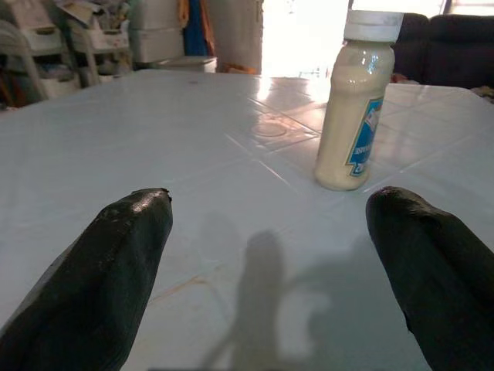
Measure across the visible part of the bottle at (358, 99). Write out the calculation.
Physical size ≈ 4.0 cm
Edges: (330, 93), (381, 104)
Apparent size = √((381 − 330)² + (104 − 93)²) = 52 px
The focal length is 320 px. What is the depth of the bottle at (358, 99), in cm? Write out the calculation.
Depth = focal length × physical size ÷ apparent size = 320 × 4.0 ÷ 52 = 24.6 cm
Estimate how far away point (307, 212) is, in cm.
25.5
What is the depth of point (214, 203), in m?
0.263
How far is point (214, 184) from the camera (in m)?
0.291
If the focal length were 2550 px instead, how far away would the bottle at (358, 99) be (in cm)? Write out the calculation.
Depth = focal length × physical size ÷ apparent size = 2550 × 4.0 ÷ 52 = 196.2 cm
